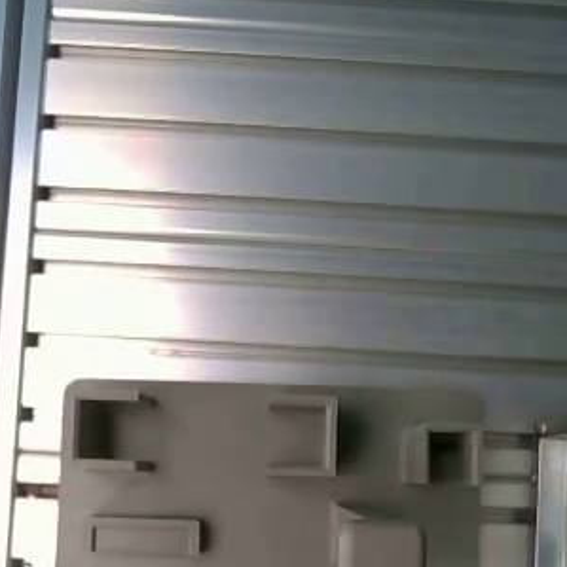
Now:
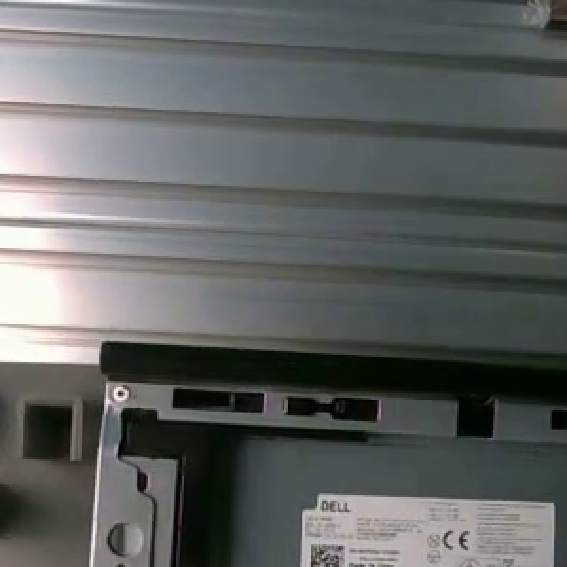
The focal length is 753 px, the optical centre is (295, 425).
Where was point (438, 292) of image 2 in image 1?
out of view
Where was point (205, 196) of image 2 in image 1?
[547, 220]
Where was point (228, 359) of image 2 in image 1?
out of view
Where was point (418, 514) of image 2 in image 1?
out of view
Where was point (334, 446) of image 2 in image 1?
out of view
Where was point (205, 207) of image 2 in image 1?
[548, 231]
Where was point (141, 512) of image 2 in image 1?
out of view
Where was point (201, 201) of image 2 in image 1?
[544, 226]
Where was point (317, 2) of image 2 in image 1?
out of view
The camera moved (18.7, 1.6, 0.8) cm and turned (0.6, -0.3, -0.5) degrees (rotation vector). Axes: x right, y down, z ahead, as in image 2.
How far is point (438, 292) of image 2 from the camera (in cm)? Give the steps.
Match in image 1: out of view, so can't triangulate
Depth by eye ≈ 39.6 cm
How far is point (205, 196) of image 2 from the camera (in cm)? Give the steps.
Match in image 1: (547, 220)
Lens distortion: small
With the camera's turn undone = (547, 220) rotated by (-0.6, 0.3, 0.5) degrees = (552, 230)
Parallax in x = 552 − 205 = 347 px
Pixels from centre = 552 − 295 = 257 px
Depth = (focal length × move right − pixels from centre × move ahead) / parallax = (753 × 18.7 − 257 × 0.8) / 347 = (14081.1 − 205.6) / 347 = 13875.5 / 347 = 40.0 cm
